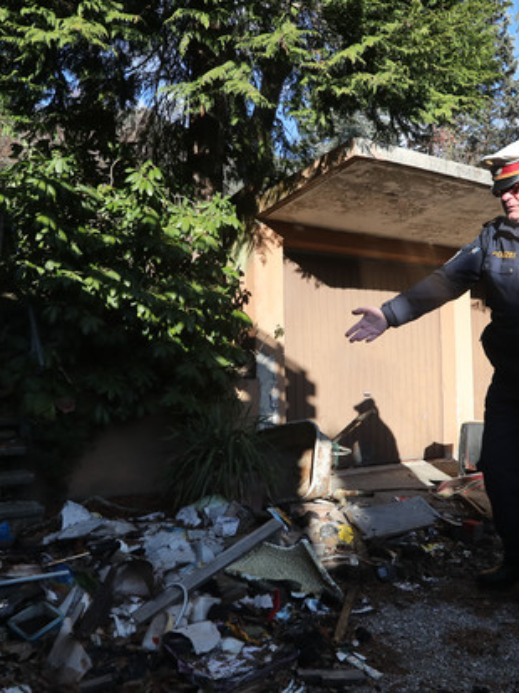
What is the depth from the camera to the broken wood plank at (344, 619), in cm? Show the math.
Edge pixels: (354, 587), (336, 644)
True span parallel to the image plane ≈ 24.0 cm
Apparent span = √((354 − 336)² + (644 − 587)²) = 60 px
Focal length ≈ 610 px
Depth = focal length × true span / apparent span = 610 × 24.0 / 60 = 244.0 cm
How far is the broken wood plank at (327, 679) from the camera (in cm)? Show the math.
Edge pixels: (297, 677), (367, 677)
True span parallel to the image plane ≈ 22.8 cm
Apparent span = 367 − 297 = 70 px
Depth = focal length × true span / apparent span = 610 × 22.8 / 70 = 198.7 cm
